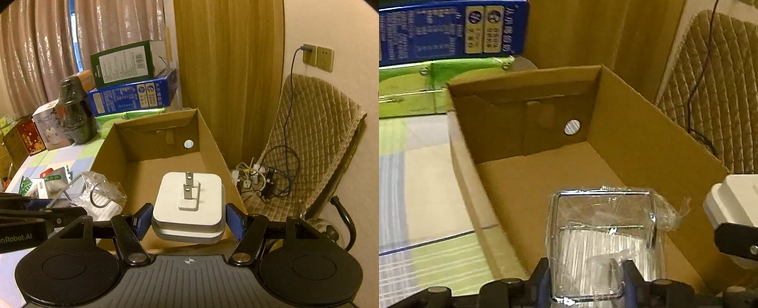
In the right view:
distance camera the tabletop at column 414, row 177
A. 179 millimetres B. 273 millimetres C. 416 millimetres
C.
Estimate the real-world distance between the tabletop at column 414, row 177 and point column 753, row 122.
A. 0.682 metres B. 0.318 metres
A.
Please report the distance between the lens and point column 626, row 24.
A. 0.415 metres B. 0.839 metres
B.
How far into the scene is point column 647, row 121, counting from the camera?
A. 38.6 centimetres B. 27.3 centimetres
A.
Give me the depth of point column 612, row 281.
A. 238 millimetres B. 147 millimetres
B.
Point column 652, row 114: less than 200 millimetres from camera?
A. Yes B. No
B.
